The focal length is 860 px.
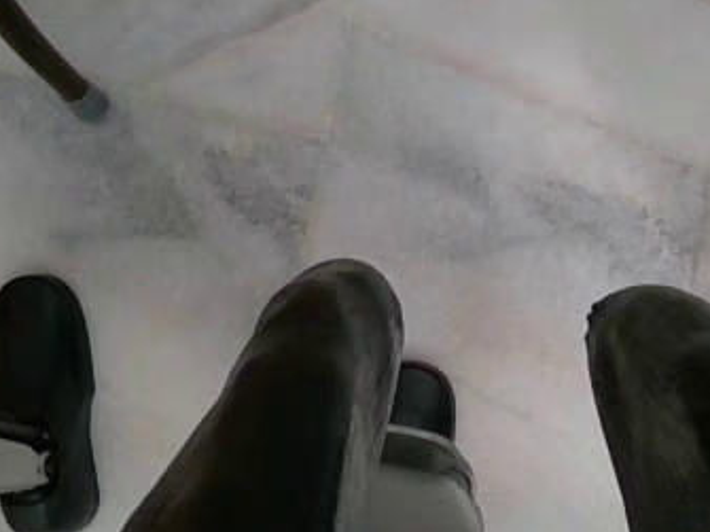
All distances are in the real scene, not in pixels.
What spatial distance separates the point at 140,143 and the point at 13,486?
0.857 ft

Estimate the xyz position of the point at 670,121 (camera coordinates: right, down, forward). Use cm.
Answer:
(23.7, -10.9, 62.0)

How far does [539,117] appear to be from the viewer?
63.3cm

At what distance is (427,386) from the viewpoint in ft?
2.076

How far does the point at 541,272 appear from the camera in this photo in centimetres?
63.5

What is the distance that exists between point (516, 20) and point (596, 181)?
0.447 ft

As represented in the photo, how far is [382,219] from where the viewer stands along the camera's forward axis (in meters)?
0.651

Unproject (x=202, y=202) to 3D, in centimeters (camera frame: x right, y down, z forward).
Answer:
(-11.6, -4.8, 66.9)

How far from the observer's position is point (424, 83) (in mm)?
645

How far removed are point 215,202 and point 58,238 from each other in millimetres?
125

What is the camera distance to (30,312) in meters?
0.662

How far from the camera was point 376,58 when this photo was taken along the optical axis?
64.9 centimetres

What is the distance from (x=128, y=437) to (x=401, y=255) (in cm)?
25.3

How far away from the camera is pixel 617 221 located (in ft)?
2.056

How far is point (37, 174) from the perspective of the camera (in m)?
0.687

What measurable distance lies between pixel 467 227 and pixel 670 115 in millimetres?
176

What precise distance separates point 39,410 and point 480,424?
321 mm

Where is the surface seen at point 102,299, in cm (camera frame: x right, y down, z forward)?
(-19.2, 2.6, 68.1)
